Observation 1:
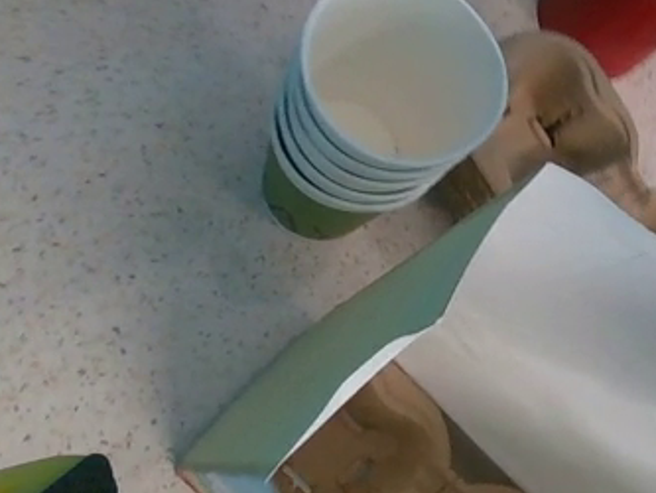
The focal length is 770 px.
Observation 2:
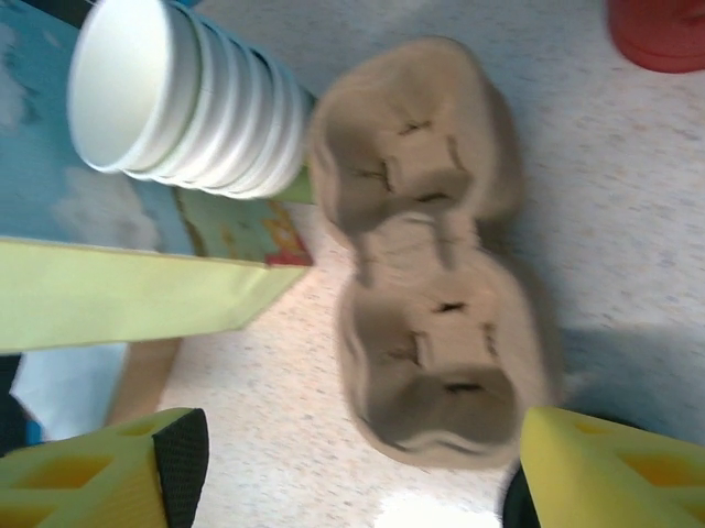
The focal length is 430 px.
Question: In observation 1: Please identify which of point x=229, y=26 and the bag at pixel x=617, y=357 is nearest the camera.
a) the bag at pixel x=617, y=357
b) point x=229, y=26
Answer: a

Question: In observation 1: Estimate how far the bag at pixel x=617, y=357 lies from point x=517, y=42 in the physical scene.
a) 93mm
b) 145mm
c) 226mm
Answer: c

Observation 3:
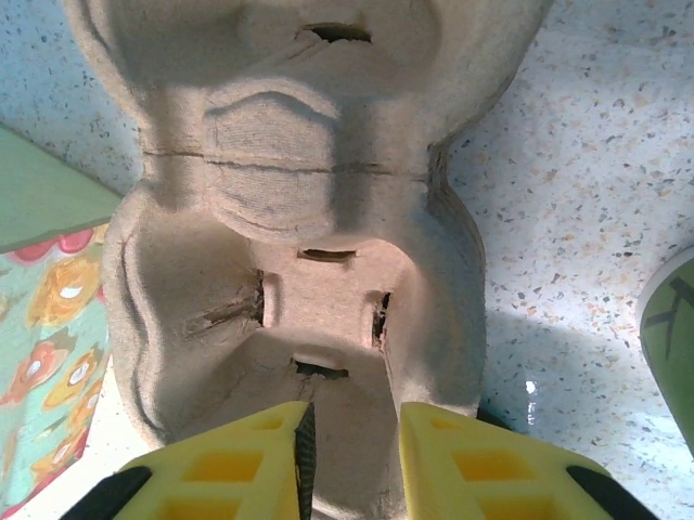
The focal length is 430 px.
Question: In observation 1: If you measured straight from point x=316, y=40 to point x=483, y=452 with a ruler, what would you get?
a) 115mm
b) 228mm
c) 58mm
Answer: b

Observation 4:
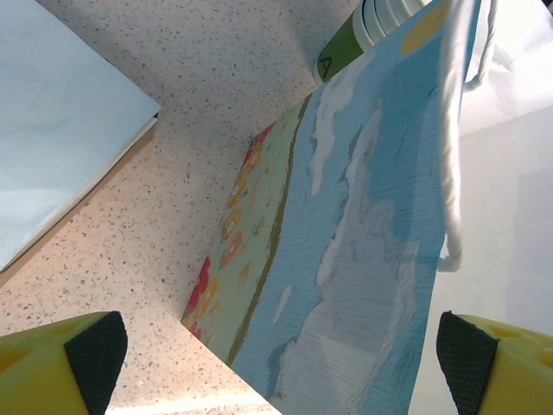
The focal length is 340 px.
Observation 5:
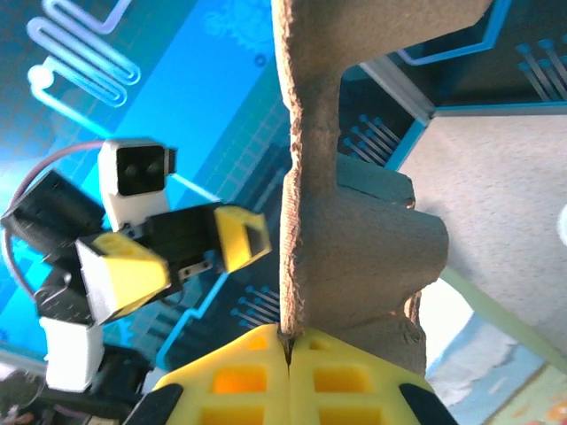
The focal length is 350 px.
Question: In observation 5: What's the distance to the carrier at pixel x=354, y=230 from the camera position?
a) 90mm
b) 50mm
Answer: a

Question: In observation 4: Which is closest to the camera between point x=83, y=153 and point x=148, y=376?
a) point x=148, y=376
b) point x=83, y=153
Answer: b

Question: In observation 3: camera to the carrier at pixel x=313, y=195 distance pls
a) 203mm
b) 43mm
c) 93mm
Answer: c

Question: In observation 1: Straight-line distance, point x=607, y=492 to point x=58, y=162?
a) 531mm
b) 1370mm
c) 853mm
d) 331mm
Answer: d

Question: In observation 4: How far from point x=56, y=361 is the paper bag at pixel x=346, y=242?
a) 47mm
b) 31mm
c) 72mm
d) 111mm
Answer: d

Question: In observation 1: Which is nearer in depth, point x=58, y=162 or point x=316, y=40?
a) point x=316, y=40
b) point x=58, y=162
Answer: a

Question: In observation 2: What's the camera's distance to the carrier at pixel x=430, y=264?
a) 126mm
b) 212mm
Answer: b

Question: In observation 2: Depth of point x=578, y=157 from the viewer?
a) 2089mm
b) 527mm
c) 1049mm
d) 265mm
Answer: d

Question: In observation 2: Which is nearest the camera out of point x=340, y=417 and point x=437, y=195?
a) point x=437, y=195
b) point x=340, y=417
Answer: a

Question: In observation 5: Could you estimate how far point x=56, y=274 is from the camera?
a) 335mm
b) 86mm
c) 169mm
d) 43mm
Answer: a

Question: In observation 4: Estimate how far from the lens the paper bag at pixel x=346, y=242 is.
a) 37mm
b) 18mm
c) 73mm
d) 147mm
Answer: d

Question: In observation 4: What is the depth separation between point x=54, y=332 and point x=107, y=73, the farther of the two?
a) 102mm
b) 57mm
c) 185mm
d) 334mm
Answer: c

